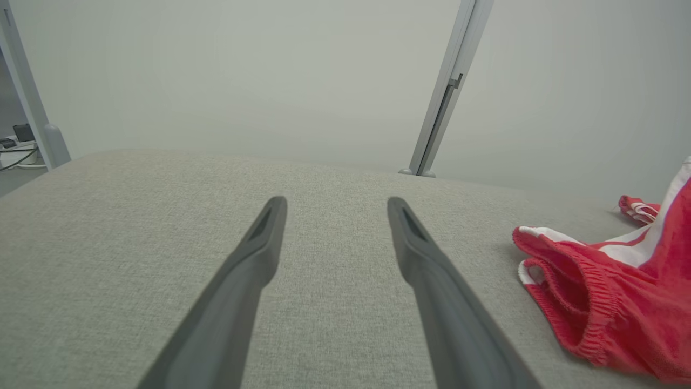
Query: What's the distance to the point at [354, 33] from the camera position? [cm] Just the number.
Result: 57.7
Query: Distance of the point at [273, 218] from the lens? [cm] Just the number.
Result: 9.2
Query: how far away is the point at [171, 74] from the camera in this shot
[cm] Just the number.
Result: 61.7
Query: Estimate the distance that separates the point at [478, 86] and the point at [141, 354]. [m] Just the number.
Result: 0.750
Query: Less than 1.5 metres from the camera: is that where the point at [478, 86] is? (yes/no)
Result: Yes
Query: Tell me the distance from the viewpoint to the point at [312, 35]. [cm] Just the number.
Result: 57.9
